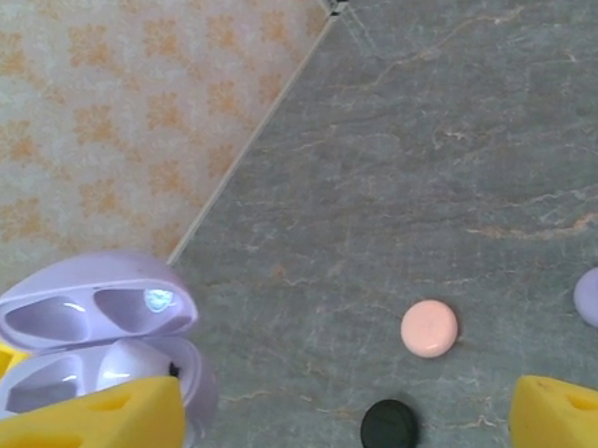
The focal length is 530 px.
the pink puck @ (429, 326) how wide
2.0 inches
Camera distance of the pink puck @ (429, 326)?
17.4 inches
